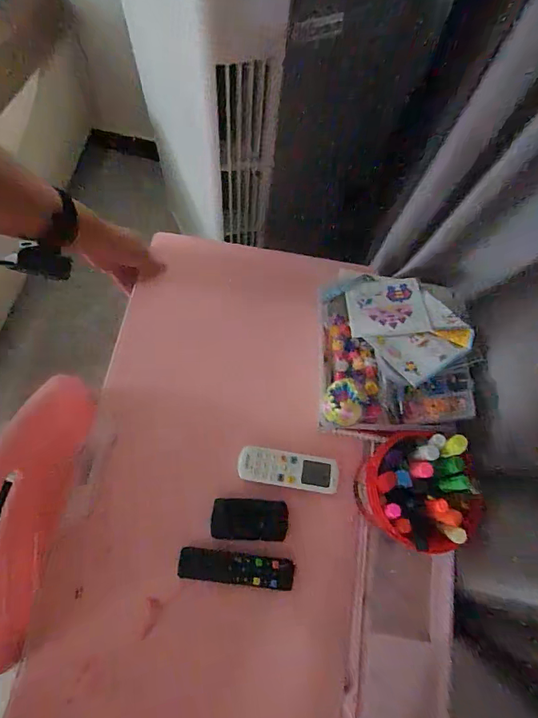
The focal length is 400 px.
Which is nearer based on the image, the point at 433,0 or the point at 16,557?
the point at 433,0

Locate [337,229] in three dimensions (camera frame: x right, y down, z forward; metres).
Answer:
(0.130, -0.246, 0.771)

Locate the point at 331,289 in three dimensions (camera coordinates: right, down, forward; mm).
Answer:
(99, -110, 644)

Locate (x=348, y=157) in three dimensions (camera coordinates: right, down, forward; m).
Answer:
(0.128, -0.327, 0.658)

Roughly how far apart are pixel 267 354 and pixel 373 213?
0.318 meters

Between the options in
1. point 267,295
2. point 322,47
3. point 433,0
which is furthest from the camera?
point 267,295

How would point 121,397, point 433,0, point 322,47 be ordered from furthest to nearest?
1. point 121,397
2. point 322,47
3. point 433,0

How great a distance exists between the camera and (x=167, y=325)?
684 millimetres

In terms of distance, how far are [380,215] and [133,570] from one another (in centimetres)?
68.2

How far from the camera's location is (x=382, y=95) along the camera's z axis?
0.555m

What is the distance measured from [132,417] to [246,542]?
24.8 cm

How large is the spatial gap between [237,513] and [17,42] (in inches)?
45.55

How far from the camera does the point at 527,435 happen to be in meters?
0.597

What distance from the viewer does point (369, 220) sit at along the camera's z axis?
0.737 m

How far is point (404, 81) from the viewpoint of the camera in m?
0.526

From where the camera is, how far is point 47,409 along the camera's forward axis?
595mm

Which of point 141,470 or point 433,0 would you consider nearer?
point 433,0

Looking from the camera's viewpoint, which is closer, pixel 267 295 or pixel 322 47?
pixel 322 47

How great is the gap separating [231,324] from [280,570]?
0.382 m

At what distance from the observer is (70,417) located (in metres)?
0.600

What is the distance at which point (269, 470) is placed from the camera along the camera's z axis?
1.870 feet

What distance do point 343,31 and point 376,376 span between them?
436 millimetres

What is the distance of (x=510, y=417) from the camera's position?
1.987 feet
